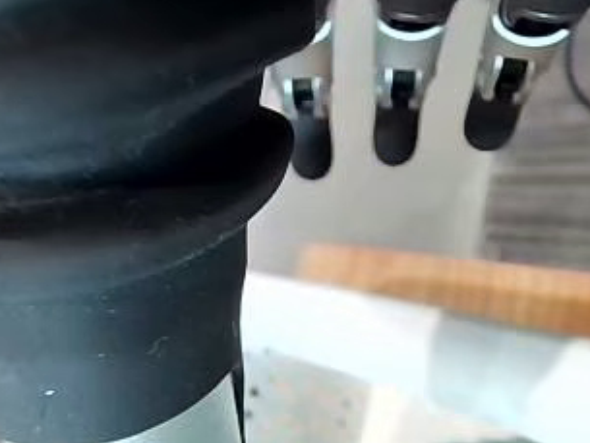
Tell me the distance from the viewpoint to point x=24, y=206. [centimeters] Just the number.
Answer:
5.5
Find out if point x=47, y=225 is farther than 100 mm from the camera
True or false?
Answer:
false
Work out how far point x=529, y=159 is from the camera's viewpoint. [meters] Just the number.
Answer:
0.712
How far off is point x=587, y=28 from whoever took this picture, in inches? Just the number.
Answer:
26.7
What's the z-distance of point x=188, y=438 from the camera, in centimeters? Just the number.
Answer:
7.3
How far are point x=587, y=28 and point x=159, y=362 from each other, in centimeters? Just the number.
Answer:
76.0
